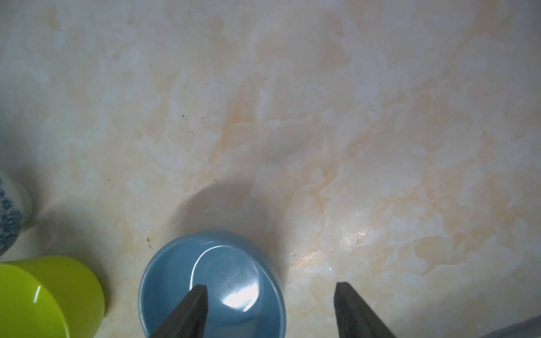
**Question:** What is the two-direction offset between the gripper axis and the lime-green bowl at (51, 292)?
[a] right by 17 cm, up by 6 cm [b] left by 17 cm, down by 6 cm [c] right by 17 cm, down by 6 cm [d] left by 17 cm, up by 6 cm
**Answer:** b

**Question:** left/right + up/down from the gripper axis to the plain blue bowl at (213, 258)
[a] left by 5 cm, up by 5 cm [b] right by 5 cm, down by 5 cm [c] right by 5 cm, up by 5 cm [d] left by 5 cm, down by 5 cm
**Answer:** d

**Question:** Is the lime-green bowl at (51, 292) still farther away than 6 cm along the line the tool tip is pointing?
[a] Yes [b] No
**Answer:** b

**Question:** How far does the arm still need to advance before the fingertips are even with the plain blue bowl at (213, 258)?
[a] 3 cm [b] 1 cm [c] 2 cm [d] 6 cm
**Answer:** d

